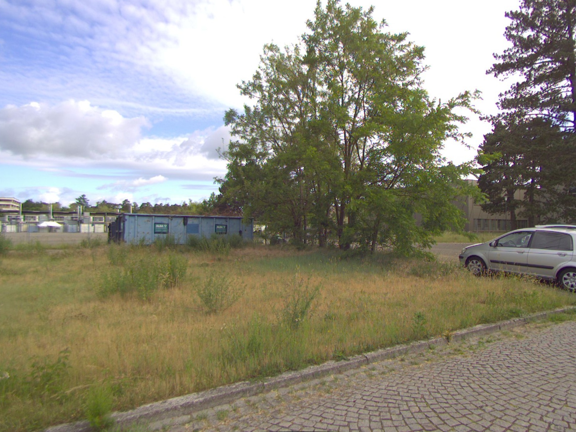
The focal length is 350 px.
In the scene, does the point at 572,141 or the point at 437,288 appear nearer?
the point at 437,288

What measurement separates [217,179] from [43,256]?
789cm

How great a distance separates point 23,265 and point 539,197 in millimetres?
62177

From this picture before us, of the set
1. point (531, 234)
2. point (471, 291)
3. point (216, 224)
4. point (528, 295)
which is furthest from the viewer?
point (216, 224)

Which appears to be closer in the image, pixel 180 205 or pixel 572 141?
pixel 180 205

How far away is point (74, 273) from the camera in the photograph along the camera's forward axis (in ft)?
34.4

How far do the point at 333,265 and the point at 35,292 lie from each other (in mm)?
7617

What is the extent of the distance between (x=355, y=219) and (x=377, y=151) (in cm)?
264

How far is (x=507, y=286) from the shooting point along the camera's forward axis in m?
7.46

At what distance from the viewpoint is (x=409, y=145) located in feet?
35.4

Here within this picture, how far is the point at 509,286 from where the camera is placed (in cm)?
741

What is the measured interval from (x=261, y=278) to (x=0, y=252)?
404 inches

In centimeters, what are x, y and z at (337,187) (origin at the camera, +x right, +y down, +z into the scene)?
(163, -88, 1153)

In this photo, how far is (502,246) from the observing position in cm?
984

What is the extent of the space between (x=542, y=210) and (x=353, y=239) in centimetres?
4423

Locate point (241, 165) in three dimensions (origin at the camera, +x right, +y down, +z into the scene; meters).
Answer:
(-2.07, -2.16, 15.99)

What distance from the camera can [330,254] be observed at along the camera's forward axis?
12.5m

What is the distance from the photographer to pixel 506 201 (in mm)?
47135

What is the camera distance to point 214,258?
12705 mm

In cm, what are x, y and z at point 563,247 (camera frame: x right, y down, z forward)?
(690, 77, 858)

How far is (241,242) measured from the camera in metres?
16.3

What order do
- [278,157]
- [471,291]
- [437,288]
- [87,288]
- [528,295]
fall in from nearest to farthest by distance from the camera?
[528,295] < [471,291] < [437,288] < [87,288] < [278,157]

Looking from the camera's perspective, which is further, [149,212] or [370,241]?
[149,212]
